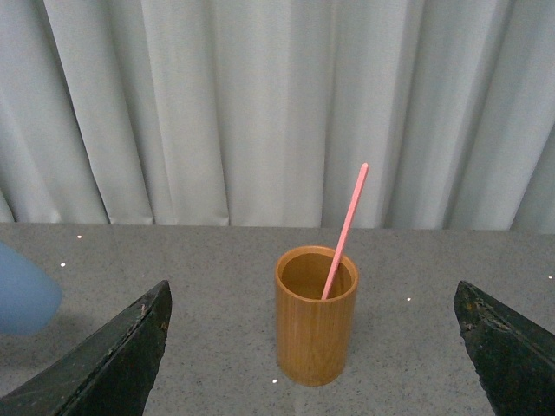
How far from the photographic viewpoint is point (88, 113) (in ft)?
1.689

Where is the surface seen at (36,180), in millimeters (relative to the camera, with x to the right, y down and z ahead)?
(-428, -56, 608)

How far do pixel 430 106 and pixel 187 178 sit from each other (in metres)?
0.421

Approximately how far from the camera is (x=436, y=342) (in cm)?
41.8

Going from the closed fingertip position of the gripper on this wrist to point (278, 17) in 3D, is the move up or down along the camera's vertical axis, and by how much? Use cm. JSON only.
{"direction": "up", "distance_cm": 28.4}

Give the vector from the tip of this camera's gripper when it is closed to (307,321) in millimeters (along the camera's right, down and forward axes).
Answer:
(20, 78, 219)

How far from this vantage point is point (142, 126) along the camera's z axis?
0.566 metres

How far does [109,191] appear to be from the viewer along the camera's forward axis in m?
0.597

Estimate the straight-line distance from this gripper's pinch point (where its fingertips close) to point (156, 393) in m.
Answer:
0.341

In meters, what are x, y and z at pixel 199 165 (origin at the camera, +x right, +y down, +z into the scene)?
(-0.128, -0.078, 0.570)

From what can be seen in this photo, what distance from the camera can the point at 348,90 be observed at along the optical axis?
0.548 metres

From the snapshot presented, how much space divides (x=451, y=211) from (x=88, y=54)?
2.224ft

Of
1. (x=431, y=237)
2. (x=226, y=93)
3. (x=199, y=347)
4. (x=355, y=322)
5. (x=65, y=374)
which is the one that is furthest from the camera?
(x=431, y=237)

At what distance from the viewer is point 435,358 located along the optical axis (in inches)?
15.70

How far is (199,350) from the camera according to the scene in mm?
408

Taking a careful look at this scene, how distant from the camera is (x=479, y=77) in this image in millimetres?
505

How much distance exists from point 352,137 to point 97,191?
0.457 meters

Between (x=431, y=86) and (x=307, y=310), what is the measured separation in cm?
43.8

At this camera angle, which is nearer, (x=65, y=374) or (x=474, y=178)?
(x=65, y=374)

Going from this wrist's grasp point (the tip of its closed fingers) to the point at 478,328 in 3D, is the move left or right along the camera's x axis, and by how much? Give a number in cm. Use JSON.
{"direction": "right", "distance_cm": 4.4}

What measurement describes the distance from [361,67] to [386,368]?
419mm

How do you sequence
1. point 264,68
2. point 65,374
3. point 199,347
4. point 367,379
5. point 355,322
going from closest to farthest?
1. point 65,374
2. point 367,379
3. point 199,347
4. point 355,322
5. point 264,68

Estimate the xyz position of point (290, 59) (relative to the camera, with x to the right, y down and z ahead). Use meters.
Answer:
(0.019, -0.214, 0.481)

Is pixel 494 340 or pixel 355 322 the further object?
pixel 355 322

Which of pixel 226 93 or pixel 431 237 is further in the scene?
pixel 431 237

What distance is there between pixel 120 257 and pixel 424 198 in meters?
0.538

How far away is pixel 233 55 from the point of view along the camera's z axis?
0.513 metres
